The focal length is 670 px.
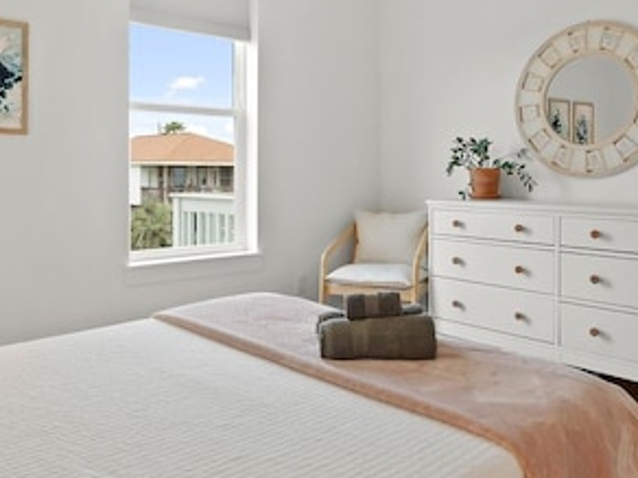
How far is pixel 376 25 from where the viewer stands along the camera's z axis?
4833 millimetres

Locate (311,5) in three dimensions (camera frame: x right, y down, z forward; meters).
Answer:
(-0.06, -1.56, 4.38)

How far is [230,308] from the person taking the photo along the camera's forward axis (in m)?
2.57

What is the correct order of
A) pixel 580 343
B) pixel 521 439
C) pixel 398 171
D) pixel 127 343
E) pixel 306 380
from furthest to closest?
1. pixel 398 171
2. pixel 580 343
3. pixel 127 343
4. pixel 306 380
5. pixel 521 439

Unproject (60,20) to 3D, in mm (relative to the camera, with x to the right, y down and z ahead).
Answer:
(-1297, -1095, 3226)

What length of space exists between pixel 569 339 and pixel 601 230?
22.6 inches

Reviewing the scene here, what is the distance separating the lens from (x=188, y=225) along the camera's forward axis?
4093 millimetres

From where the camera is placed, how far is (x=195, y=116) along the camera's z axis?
3986 millimetres

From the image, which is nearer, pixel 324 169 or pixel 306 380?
pixel 306 380

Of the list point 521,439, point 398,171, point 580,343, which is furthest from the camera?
point 398,171

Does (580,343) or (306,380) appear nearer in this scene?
(306,380)

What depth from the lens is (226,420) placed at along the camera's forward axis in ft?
5.28

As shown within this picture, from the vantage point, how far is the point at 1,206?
10.2 ft

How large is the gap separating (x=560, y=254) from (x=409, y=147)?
157cm

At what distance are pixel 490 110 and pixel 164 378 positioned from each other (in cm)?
305

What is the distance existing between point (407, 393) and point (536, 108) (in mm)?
2792

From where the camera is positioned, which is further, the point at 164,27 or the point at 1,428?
the point at 164,27

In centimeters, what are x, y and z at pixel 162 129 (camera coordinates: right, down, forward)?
(-92, -65, 386)

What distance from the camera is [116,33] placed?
3.44 meters

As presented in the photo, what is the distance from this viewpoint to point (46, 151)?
324 cm

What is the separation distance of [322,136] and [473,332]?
5.32ft

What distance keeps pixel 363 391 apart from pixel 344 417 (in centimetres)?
17

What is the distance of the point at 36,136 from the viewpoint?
3199 mm
